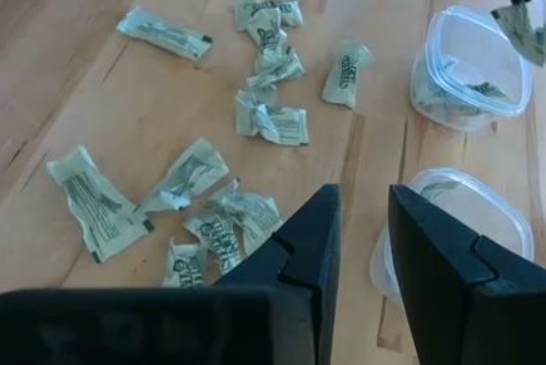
1. fingertips to the pale paper sachet near x=115, y=226 under 10cm? (Y/N)
N.
